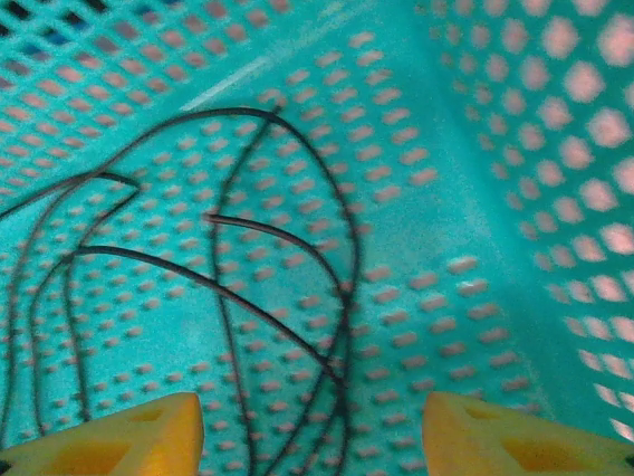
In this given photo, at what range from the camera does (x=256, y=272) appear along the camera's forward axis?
18.6cm

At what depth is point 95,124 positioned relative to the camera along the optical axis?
0.20 metres

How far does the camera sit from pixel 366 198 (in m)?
0.17

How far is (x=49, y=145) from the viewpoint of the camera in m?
0.20

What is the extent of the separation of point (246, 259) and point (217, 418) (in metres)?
0.07

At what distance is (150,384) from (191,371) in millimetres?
25

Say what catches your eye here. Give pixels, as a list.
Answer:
- black cables [260, 227]

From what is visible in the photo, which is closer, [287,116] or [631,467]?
[631,467]

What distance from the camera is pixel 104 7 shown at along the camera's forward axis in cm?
15.8

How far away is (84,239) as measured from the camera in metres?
0.20

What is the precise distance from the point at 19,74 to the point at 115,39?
4.1cm

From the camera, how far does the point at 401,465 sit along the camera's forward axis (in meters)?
0.16

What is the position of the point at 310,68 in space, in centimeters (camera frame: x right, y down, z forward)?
(-0.3, -7.0, 18.4)

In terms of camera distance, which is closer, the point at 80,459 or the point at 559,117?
the point at 80,459

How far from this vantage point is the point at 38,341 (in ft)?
0.75

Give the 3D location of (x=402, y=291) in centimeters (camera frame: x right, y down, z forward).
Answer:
(3.2, 2.0, 16.5)

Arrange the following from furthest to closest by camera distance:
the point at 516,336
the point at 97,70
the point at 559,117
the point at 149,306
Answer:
the point at 149,306 > the point at 97,70 > the point at 516,336 > the point at 559,117

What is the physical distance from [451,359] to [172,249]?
0.427ft
